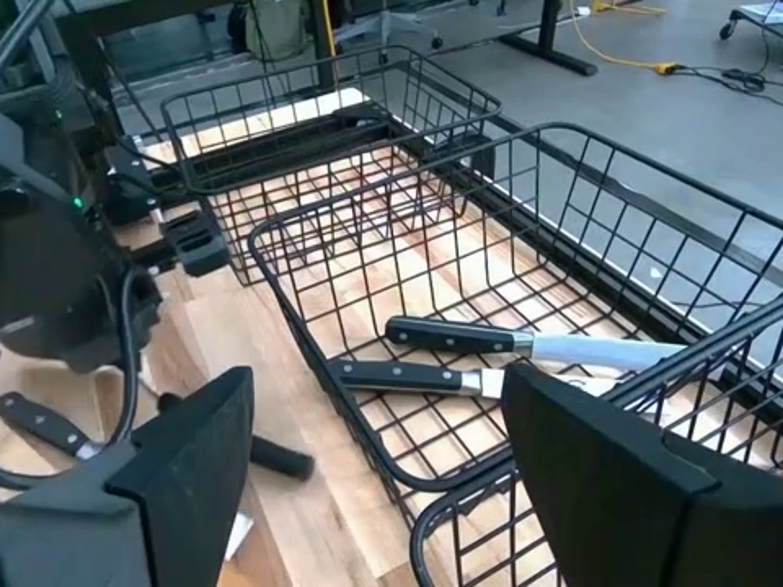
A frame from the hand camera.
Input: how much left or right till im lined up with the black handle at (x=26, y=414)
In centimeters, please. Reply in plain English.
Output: The lateral move that lines the hand up with the black handle at (x=26, y=414) is 24.3 cm left.
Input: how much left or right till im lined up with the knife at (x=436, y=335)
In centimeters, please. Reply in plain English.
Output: The lateral move that lines the hand up with the knife at (x=436, y=335) is 6.6 cm right.
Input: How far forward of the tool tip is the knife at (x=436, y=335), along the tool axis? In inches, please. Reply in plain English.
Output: Ignoring sideways offset, the knife at (x=436, y=335) is ahead of the fingertips along the approach axis by 10.8 in.
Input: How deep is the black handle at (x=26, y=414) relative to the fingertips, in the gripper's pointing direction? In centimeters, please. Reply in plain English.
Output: The axial distance from the jaws to the black handle at (x=26, y=414) is 24.0 cm.
